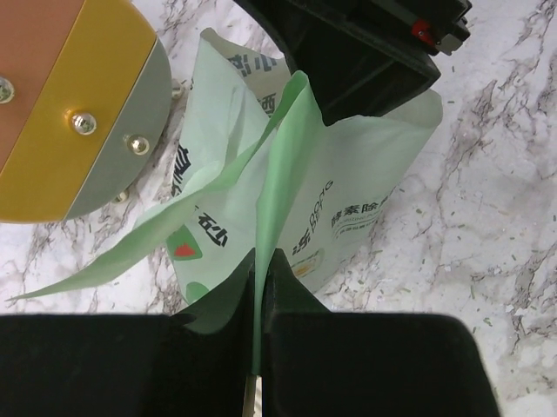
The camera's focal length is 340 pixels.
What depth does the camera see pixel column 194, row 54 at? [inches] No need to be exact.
Its depth is about 17 inches.

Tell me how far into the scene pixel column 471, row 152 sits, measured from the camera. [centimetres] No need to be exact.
It's about 35 centimetres away.

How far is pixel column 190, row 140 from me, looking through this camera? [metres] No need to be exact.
It's 0.20 metres away.

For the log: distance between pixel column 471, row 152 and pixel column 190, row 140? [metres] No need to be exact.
Close to 0.29 metres.

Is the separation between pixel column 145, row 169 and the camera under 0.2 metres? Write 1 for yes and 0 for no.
0

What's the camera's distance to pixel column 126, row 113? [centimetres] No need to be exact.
Somewhere near 35 centimetres.

